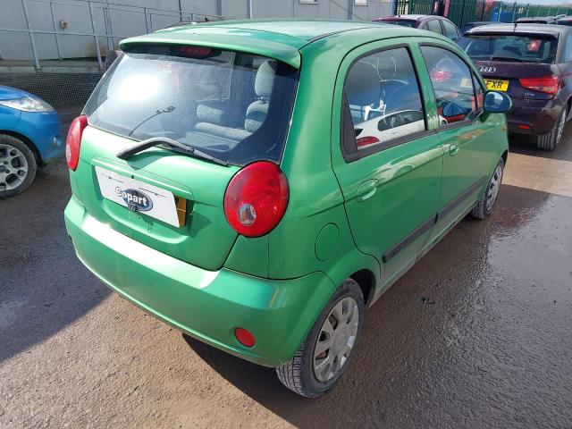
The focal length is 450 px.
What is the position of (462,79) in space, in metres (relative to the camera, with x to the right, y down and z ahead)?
(1.31, -1.00, 3.32)

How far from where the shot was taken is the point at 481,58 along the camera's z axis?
21.3 feet

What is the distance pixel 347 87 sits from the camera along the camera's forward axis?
6.59 ft

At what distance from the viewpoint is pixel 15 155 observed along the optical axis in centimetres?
445

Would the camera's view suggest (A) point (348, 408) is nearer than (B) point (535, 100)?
Yes

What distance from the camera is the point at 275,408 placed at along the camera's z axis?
2189 mm

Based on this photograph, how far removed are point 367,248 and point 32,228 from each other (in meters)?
3.13

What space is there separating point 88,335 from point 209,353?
738mm

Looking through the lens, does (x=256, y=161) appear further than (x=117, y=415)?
No

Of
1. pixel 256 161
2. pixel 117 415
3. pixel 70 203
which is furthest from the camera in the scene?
pixel 70 203

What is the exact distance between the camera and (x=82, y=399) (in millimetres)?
2182

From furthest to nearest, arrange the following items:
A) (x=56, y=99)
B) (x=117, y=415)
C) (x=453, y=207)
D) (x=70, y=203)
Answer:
(x=56, y=99) → (x=453, y=207) → (x=70, y=203) → (x=117, y=415)

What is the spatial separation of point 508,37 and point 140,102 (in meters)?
6.05

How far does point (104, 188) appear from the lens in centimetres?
217

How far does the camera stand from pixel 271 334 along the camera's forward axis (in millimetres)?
1779

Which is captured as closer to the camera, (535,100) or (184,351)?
(184,351)

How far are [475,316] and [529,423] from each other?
2.79 feet

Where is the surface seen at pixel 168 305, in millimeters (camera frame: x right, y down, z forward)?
(-521, 402, 1983)

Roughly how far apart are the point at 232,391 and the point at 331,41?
1.76 metres

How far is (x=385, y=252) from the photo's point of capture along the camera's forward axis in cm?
235

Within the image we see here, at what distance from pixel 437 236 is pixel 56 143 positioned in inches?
157

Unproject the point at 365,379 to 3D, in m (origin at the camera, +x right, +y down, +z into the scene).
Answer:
(0.42, 0.87, 2.37)

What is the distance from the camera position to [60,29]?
32.9 feet
